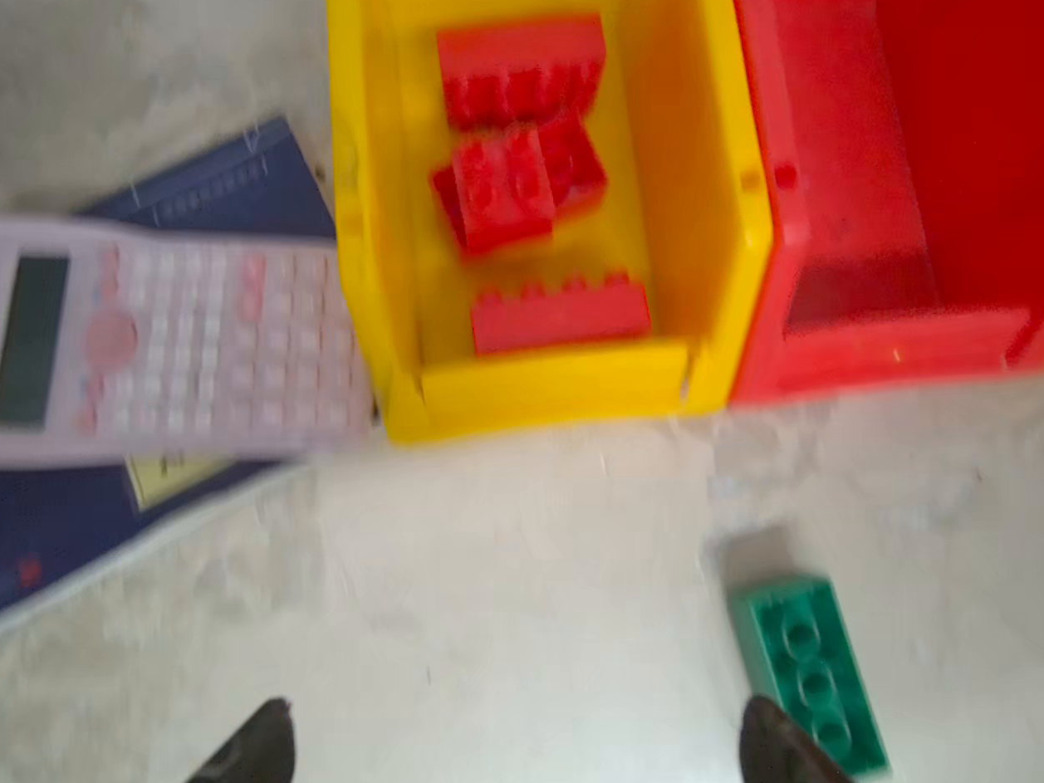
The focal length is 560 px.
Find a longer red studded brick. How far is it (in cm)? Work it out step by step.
Location: (532, 320)
Endpoints: (472, 322), (647, 302)
Span in the image = √((647 − 472)² + (322 − 302)²) = 176 px
Actual span ≈ 6.2 cm
Distance = focal length × actual span / span in the image = 560 × 6.2 / 176 = 19.7 cm
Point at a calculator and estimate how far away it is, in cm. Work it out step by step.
Location: (117, 341)
Endpoints: (143, 230), (143, 452)
Span in the image = 452 − 230 = 222 px
Actual span ≈ 7.7 cm
Distance = focal length × actual span / span in the image = 560 × 7.7 / 222 = 19.4 cm
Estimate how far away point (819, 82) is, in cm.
24.7
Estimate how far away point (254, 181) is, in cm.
22.5
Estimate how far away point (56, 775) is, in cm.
20.3
